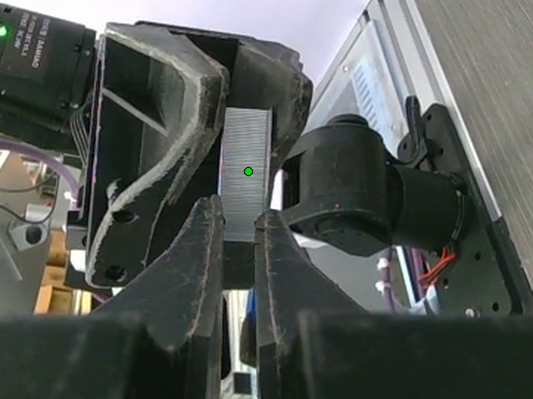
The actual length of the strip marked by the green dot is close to 3.6 cm.
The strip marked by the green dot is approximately 1.3 cm in width.
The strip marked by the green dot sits 15.5 cm from the camera.
